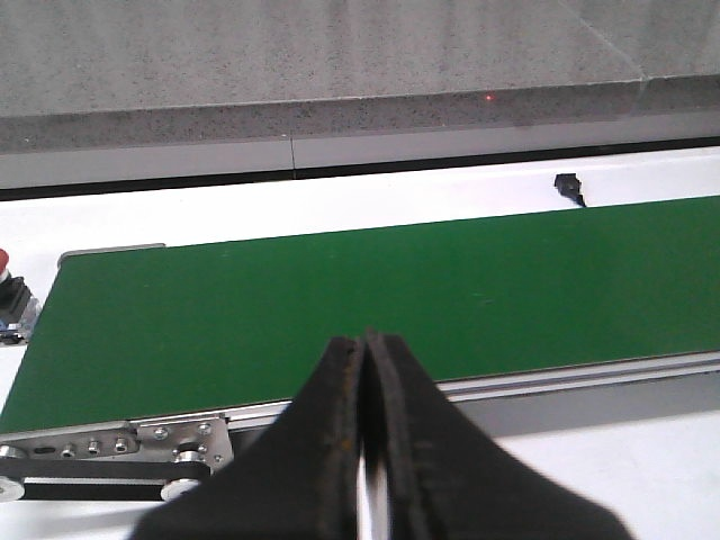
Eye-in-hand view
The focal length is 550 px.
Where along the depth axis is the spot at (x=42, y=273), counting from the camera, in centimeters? Approximately 50.5 centimeters.
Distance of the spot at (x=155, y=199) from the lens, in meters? Approximately 0.589 meters.
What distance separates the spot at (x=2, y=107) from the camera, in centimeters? Approximately 54.0 centimeters.
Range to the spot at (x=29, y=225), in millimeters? Approximately 558 millimeters.
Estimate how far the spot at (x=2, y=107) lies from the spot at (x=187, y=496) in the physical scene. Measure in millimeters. Approximately 602 millimeters.
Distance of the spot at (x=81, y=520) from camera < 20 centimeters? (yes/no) No.
